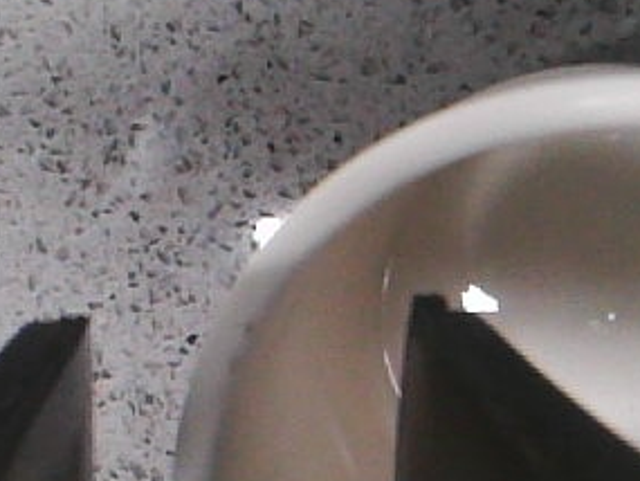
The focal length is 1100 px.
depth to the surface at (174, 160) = 21 centimeters
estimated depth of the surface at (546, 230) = 20 centimeters
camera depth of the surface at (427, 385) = 11 centimeters
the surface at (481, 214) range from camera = 20 centimeters
